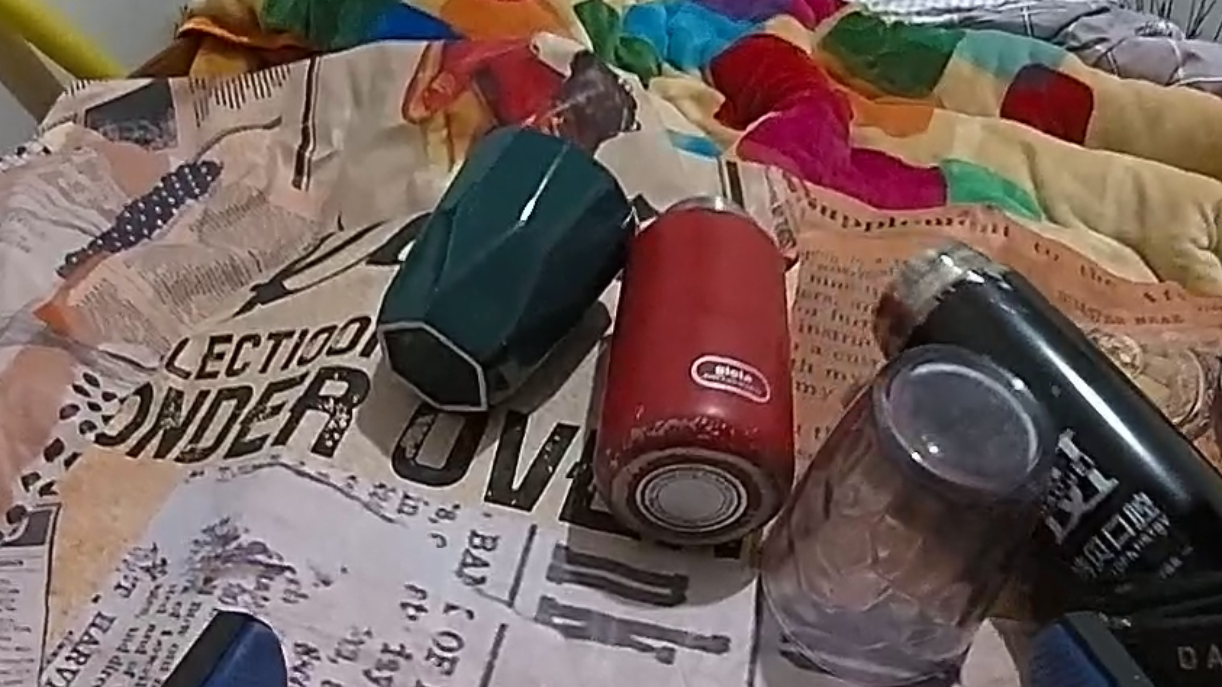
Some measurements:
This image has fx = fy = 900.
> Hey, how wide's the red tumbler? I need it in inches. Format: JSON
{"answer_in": 2.2}
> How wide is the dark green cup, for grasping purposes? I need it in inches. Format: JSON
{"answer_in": 2.5}
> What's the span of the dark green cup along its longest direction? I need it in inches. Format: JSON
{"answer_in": 4.0}
